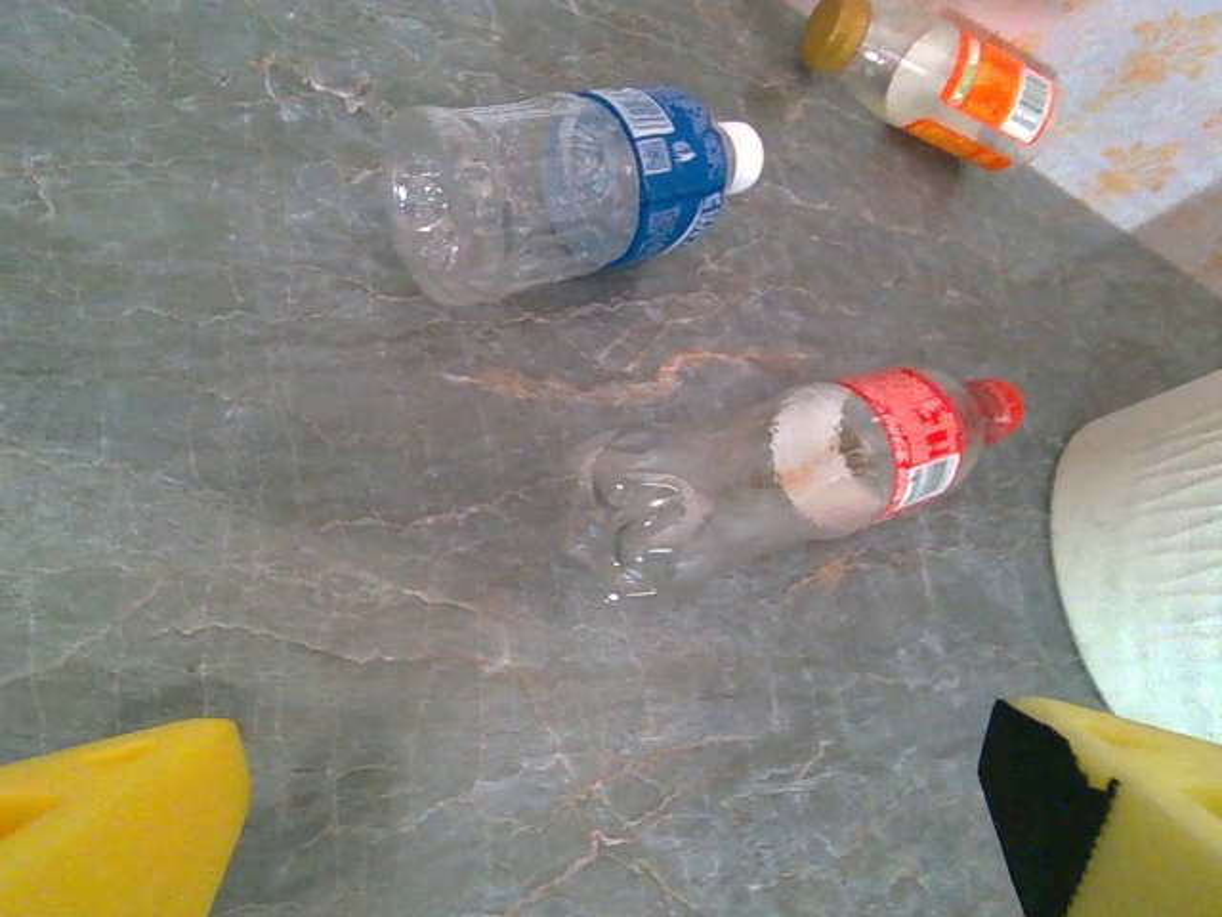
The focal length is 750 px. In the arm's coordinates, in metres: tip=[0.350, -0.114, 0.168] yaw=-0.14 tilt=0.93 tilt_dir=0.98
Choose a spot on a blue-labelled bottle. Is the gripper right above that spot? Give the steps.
Blue-labelled bottle: pixel (548, 190)
Going straight down, the gripper lands at: (349, 738)
Error right in the picture ~ 0.033 m
Error up in the picture ~ 0.167 m
Picture right, in the arm's axes = (cos(yaw), sin(yaw)) = (cos(-0.14), sin(-0.14)) = (0.990, -0.140)
Picture up, in the arm's axes = (-sin(yaw), cos(yaw)) = (0.140, 0.990)
Move = error right * picture right + error up * picture up = 0.033 * (0.990, -0.140) + 0.167 * (0.140, 0.990) = (0.056, 0.161) m
Goal = tip + move = (0.350, -0.114) + (0.056, 0.161) = (0.406, 0.047) m
Length of the move = sqrt(0.056**2 + 0.161**2) = 0.170 m
Lined up (within 0.02 m)? 0.170 >= 0.02, so no
